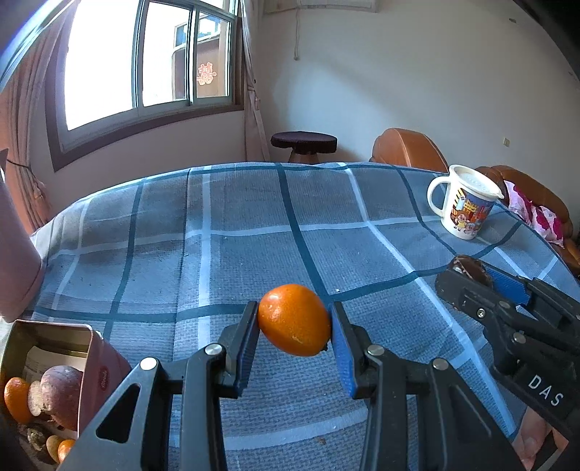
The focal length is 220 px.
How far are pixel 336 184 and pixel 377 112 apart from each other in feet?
7.294

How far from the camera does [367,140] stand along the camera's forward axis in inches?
82.89

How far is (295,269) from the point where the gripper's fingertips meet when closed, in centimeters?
9.1

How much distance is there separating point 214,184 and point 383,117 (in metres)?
2.330

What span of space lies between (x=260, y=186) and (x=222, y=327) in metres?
0.193

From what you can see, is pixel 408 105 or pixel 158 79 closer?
pixel 158 79

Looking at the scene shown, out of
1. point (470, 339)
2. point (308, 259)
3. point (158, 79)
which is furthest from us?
point (158, 79)

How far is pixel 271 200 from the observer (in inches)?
11.08

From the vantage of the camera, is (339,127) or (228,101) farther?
(339,127)

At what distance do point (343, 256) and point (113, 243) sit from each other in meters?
0.288

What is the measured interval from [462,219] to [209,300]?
35.7 centimetres

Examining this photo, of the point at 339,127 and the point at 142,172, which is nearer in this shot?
the point at 142,172

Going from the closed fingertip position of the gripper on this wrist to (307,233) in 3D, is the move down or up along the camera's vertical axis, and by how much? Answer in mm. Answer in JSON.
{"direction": "up", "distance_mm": 55}

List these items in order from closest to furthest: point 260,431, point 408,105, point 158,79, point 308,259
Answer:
point 260,431
point 308,259
point 158,79
point 408,105

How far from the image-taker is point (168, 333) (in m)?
0.153

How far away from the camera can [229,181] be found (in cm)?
28.0

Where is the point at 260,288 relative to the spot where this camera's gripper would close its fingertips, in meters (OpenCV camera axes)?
(-0.028, -0.001, 0.065)

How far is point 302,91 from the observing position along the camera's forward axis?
6.399 ft

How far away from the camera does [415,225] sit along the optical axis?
30.1 centimetres

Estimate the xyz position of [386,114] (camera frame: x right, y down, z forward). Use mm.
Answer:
(989, -1411, 1861)

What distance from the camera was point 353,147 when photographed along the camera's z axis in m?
2.193

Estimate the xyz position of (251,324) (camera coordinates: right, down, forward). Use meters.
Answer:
(-0.019, 0.034, 0.098)

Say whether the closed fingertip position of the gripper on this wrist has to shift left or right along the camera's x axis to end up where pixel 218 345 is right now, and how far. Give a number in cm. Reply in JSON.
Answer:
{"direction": "left", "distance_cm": 2.9}

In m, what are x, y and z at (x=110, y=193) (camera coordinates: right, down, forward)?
(-0.275, -0.086, 0.246)

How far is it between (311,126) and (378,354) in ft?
8.286

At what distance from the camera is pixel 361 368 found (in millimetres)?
71

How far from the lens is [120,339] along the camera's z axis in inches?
5.48
